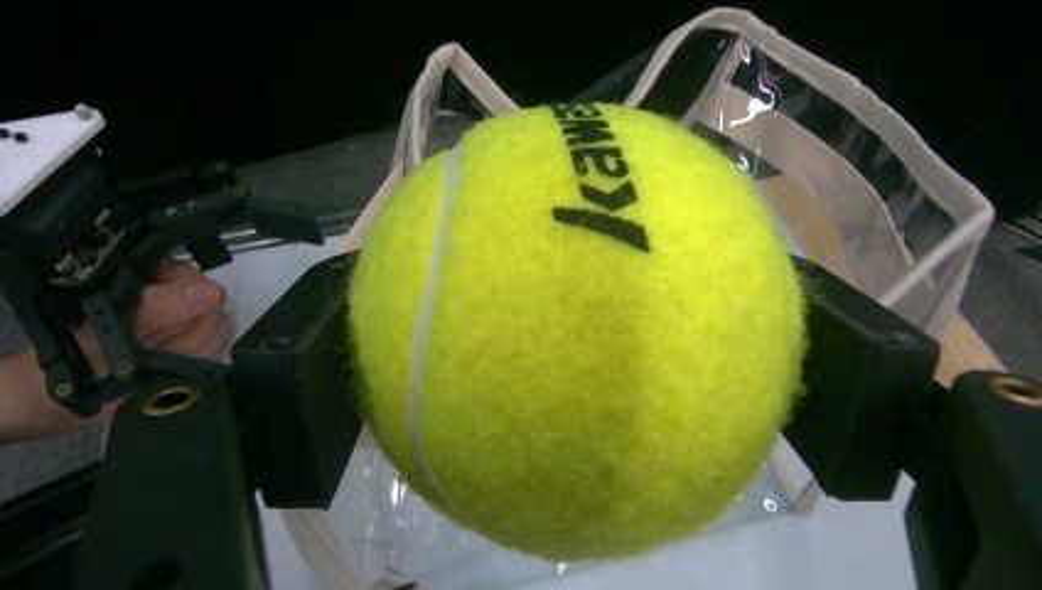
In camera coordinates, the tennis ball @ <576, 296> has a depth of 6.2 cm.
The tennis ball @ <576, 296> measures 6.5 cm across.
